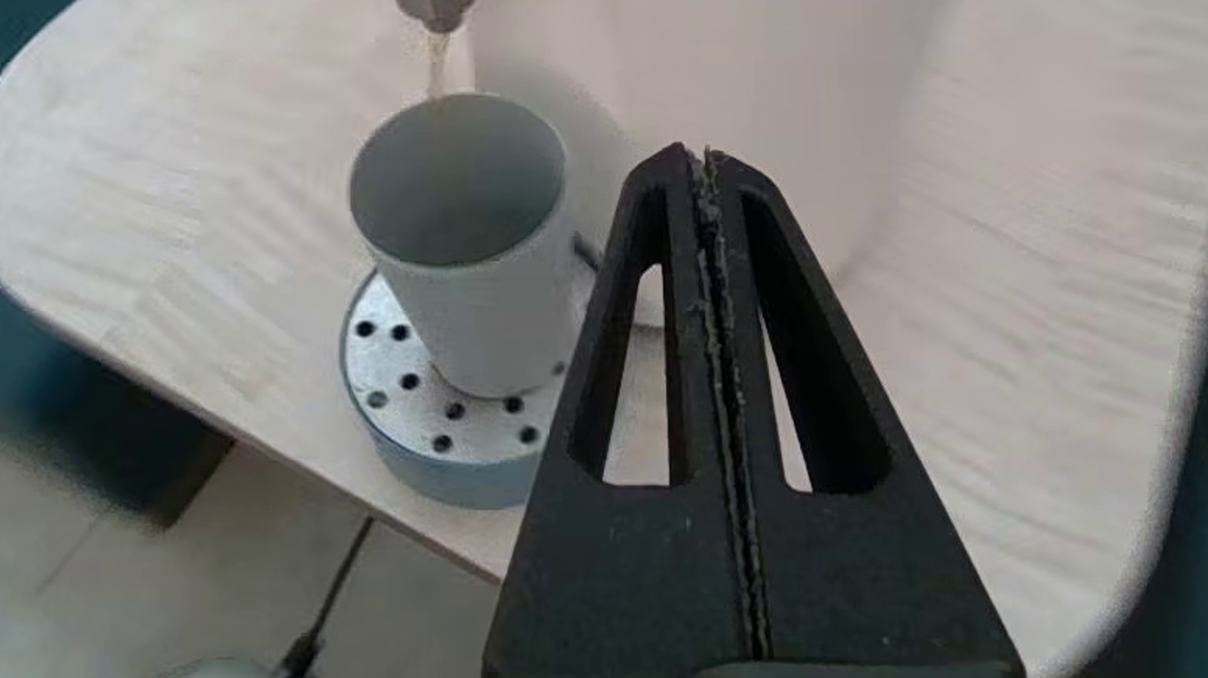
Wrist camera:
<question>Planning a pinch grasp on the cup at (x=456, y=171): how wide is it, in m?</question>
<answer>approx. 0.066 m</answer>
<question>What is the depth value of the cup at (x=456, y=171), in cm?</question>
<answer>approx. 36.7 cm</answer>
